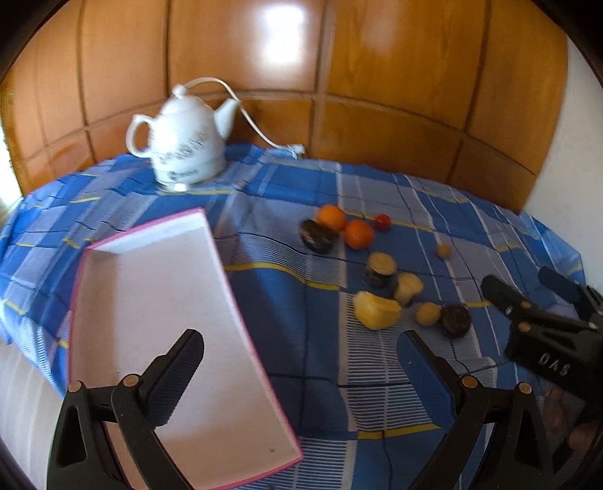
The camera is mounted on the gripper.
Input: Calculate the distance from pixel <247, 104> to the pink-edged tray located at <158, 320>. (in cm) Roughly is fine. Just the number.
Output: 49
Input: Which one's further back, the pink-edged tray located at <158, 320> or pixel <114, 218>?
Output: pixel <114, 218>
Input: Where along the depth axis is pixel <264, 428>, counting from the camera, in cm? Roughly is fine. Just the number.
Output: 14
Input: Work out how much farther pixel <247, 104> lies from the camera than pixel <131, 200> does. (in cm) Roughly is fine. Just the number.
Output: 10
